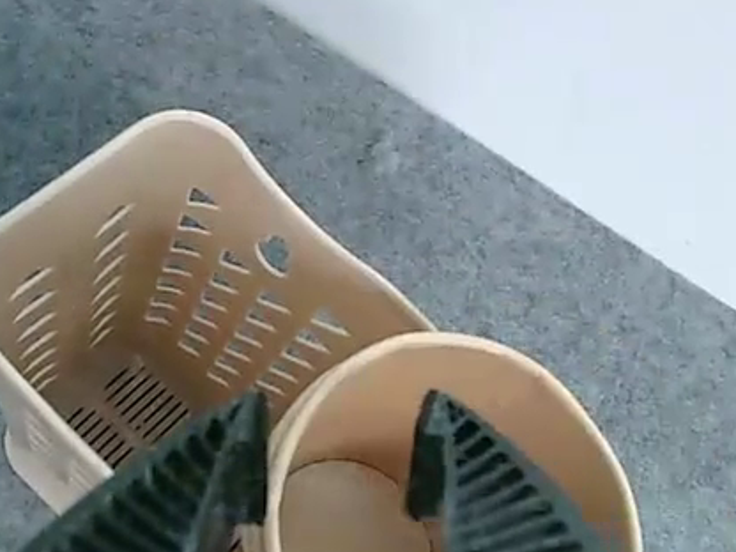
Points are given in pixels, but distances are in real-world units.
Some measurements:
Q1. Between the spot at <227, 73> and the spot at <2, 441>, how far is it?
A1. Roughly 197 mm

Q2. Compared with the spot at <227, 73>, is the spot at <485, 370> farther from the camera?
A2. No

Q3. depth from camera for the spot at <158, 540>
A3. Roughly 94 mm

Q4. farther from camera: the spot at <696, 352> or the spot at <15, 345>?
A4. The spot at <696, 352>

